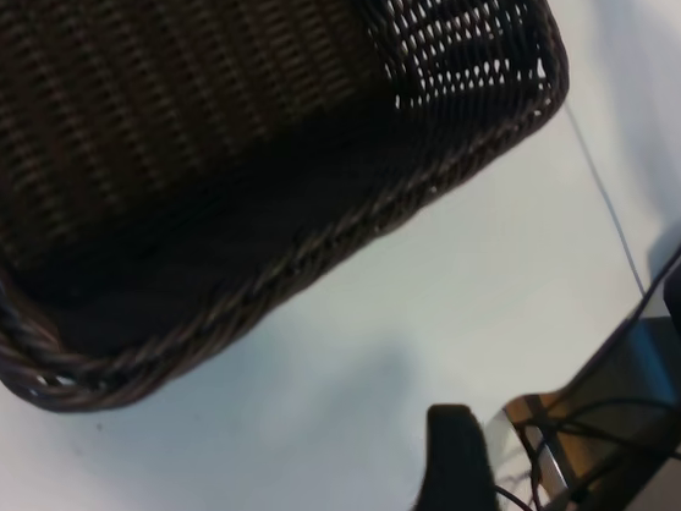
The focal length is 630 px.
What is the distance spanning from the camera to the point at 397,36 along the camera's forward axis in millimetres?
238

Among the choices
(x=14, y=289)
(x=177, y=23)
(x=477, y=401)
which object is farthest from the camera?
(x=477, y=401)

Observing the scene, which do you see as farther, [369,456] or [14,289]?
[369,456]

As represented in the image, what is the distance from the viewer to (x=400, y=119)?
245 millimetres

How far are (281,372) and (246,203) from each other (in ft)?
0.198

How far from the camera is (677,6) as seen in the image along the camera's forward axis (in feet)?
1.322

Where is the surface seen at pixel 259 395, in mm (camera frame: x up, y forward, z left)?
(-48, 217, 27)

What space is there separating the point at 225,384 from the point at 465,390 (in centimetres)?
11.5

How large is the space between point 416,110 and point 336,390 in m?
0.110

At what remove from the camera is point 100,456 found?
7.32 inches

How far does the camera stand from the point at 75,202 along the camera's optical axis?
0.593 ft

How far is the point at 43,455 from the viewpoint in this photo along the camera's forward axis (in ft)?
0.581

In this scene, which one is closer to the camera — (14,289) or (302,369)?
(14,289)

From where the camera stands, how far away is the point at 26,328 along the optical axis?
130mm

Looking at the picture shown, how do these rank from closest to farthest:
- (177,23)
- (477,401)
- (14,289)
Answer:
(14,289)
(177,23)
(477,401)

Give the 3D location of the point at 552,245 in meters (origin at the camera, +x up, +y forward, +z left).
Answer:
(0.005, 0.317, -0.105)

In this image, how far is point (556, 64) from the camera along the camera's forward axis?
19.6 cm

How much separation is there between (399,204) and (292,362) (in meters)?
0.079

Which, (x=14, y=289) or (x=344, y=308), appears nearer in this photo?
(x=14, y=289)

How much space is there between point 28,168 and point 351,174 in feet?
0.310

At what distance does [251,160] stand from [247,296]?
7.2 cm

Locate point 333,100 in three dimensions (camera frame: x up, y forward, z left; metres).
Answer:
(0.058, 0.234, 0.003)

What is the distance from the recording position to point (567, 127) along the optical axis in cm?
32.9
